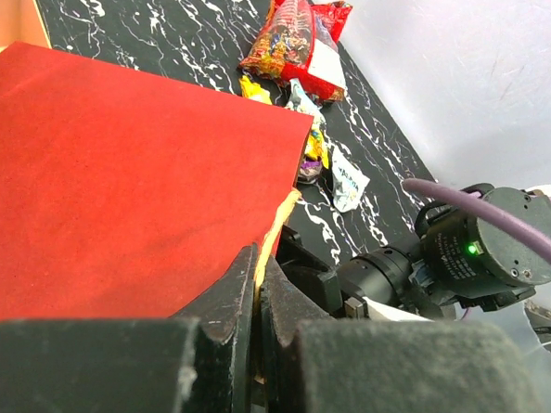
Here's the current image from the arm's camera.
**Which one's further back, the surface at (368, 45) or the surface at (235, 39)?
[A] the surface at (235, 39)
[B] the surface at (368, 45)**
[B] the surface at (368, 45)

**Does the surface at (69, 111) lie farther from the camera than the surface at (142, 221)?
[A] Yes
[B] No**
[A] Yes

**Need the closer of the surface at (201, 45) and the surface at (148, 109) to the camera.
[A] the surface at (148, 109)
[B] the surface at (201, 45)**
[A] the surface at (148, 109)

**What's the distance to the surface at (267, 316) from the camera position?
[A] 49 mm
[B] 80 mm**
[B] 80 mm

